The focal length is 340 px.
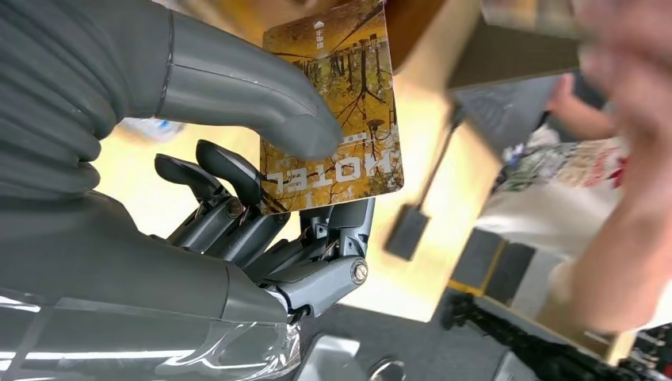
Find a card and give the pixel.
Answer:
(337, 111)

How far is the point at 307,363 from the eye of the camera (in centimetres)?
144.9

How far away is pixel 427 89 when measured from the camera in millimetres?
417

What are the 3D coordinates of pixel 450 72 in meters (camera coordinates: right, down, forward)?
(0.146, -0.155, 0.430)

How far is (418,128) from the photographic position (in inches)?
16.85

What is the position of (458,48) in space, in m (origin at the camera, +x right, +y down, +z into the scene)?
(0.155, -0.183, 0.424)

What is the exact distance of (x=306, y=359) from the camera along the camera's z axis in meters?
1.454

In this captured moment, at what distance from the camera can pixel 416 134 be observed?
42.9 cm

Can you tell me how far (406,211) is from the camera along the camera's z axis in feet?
1.493

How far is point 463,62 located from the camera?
0.427m

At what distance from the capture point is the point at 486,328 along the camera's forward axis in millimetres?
1897
